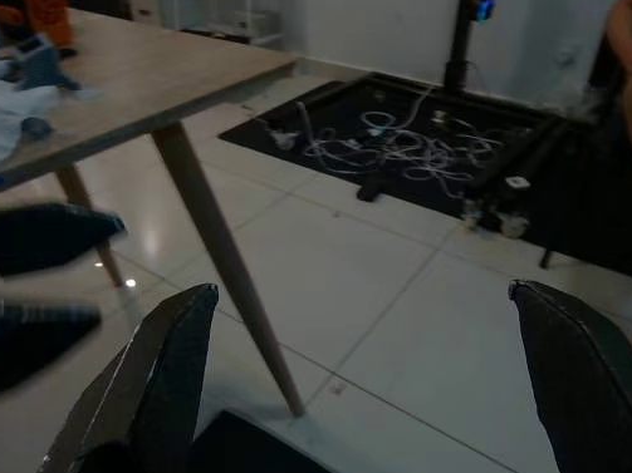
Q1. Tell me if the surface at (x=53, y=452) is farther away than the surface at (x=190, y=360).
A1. no

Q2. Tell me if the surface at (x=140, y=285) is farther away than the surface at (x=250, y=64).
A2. yes

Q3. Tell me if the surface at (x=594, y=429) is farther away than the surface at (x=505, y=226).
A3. no

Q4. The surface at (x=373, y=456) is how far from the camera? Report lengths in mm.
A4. 945

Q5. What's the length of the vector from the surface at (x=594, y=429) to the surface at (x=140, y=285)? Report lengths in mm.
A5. 1392

